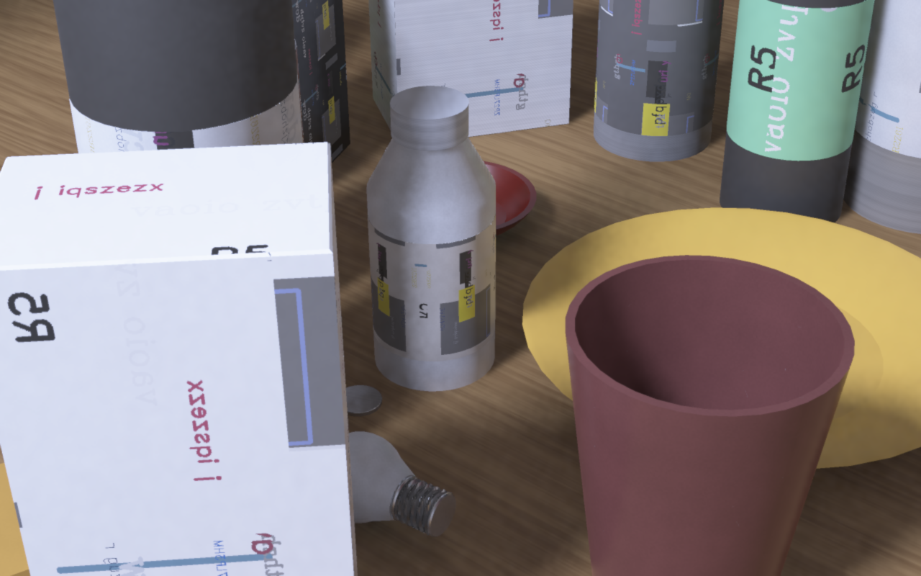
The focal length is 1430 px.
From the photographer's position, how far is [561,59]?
769 mm

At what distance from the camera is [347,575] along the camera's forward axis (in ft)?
1.348

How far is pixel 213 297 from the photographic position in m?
0.357

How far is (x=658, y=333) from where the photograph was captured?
477 millimetres

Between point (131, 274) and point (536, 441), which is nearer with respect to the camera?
point (131, 274)

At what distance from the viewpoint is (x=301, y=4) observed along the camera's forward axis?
0.684m

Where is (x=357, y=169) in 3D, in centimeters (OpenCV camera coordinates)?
(-5.4, -6.2, 74.9)

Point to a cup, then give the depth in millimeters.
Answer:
(691,459), 409 millimeters

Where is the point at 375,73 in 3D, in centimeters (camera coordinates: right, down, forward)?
(-4.8, -12.1, 80.1)

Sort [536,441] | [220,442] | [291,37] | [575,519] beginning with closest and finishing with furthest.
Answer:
[220,442] < [291,37] < [575,519] < [536,441]

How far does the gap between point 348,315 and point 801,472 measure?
10.21 inches

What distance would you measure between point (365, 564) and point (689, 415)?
15.2 centimetres

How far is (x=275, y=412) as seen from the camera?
0.378 m

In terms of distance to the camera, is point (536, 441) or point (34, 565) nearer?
point (34, 565)

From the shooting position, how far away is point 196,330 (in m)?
0.361

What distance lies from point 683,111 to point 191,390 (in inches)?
16.92

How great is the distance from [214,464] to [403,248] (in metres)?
0.182

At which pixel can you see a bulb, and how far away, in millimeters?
(394, 488), 497 millimeters

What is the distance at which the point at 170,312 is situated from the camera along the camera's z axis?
358 millimetres
